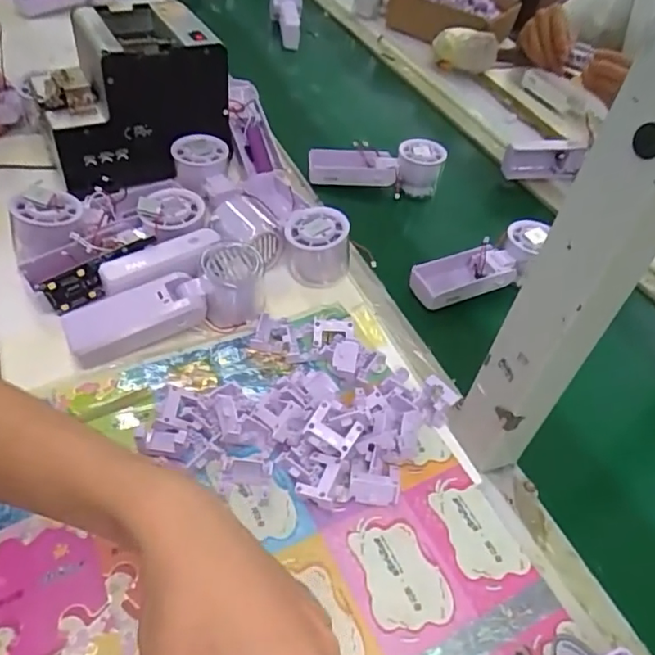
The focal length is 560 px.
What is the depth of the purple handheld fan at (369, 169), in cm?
69.7
